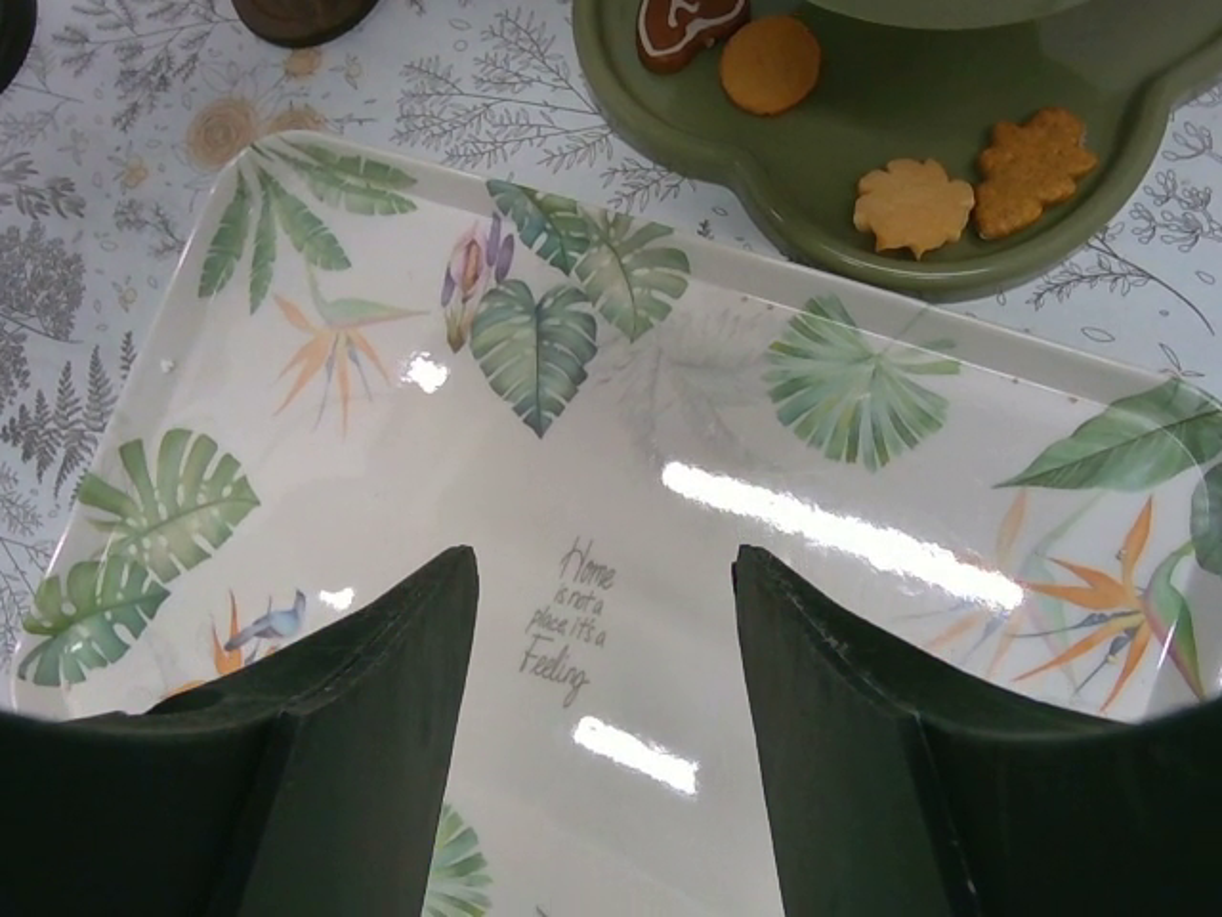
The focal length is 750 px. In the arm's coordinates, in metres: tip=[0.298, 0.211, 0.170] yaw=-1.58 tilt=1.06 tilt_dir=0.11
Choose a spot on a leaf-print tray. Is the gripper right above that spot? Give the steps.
Leaf-print tray: pixel (573, 440)
Where the gripper would land: (688, 581)
Error right in the image ≈ -0.047 m
Error up in the image ≈ 0.057 m
Image right, in the arm's axes = (cos(yaw), sin(yaw)) = (cos(-1.58), sin(-1.58)) = (-0.009, -1.000)
Image up, in the arm's axes = (-sin(yaw), cos(yaw)) = (1.000, -0.009)
Move = error right × image right + error up × image up = -0.047 × (-0.009, -1.000) + 0.057 × (1.000, -0.009) = (0.057, 0.046) m
New position = tip + move = (0.298, 0.211) + (0.057, 0.046) = (0.355, 0.257) m
Distance to move = √(0.057² + 0.046²) = 0.073 m
Lined up (within 0.02 m)? 0.073 ≥ 0.02, so no
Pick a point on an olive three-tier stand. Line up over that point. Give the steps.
Olive three-tier stand: pixel (898, 115)
Where the gripper would land: (688, 581)
Error right in the image ≈ 0.088 m
Error up in the image ≈ 0.185 m
Image right, in the arm's axes = (cos(yaw), sin(yaw)) = (cos(-1.58), sin(-1.58)) = (-0.009, -1.000)
Image up, in the arm's axes = (-sin(yaw), cos(yaw)) = (1.000, -0.009)
Move = error right × image right + error up × image up = 0.088 × (-0.009, -1.000) + 0.185 × (1.000, -0.009) = (0.184, -0.090) m
New position = tip + move = (0.298, 0.211) + (0.184, -0.090) = (0.482, 0.121) m
Distance to move = √(0.184² + (-0.090)²) = 0.205 m
Already lined up (within 0.02 m)? 0.205 ≥ 0.02, so no
